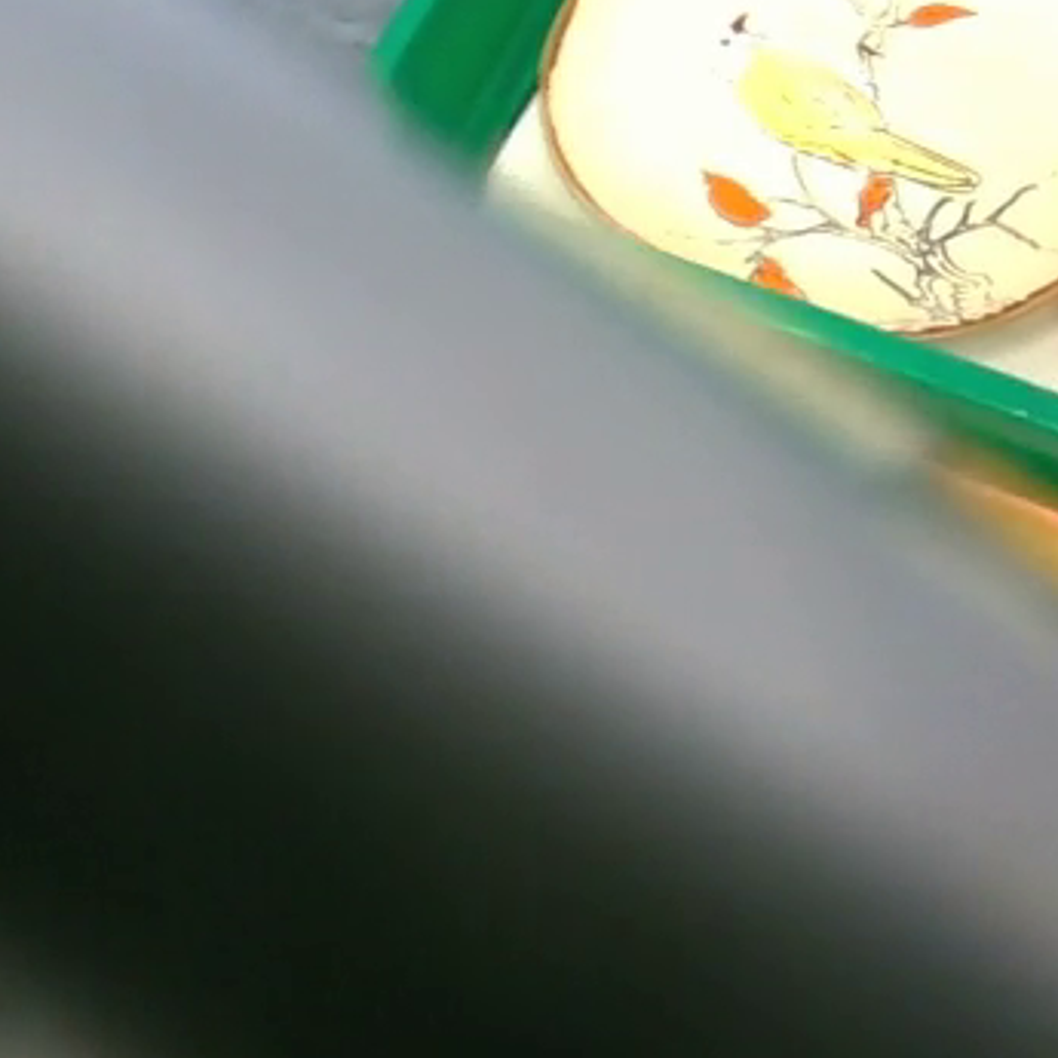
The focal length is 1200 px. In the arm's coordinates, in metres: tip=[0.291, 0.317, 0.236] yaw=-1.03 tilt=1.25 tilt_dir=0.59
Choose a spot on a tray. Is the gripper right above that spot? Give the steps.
Tray: pixel (461, 44)
Where the gripper would land: (491, 936)
Offset right in the image: about 0.004 m
Offset up in the image: about 0.294 m
Image right, in the arm's axes = (cos(yaw), sin(yaw)) = (cos(-1.03), sin(-1.03)) = (0.515, -0.857)
Image up, in the arm's axes = (-sin(yaw), cos(yaw)) = (0.857, 0.515)
Move = offset right * image right + offset up * image up = 0.004 * (0.515, -0.857) + 0.294 * (0.857, 0.515) = (0.254, 0.148) m
Goal = tip + move = (0.291, 0.317) + (0.254, 0.148) = (0.545, 0.465) m
Length of the move = sqrt(0.254^2 + 0.148^2) = 0.294 m
Lined up (within 0.02 m)? 0.294 >= 0.02, so no
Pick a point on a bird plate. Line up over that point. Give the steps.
Bird plate: pixel (884, 90)
Where the gripper would land: (491, 936)
Offset right in the image: about 0.144 m
Offset up in the image: about 0.269 m
Image right, in the arm's axes = (cos(yaw), sin(yaw)) = (cos(-1.03), sin(-1.03)) = (0.515, -0.857)
Image up, in the arm's axes = (-sin(yaw), cos(yaw)) = (0.857, 0.515)
Move = offset right * image right + offset up * image up = 0.144 * (0.515, -0.857) + 0.269 * (0.857, 0.515) = (0.305, 0.015) m
Goal = tip + move = (0.291, 0.317) + (0.305, 0.015) = (0.596, 0.332) m
Length of the move = sqrt(0.305^2 + 0.015^2) = 0.305 m
Lined up before moving (within 0.02 m)? 0.305 >= 0.02, so no
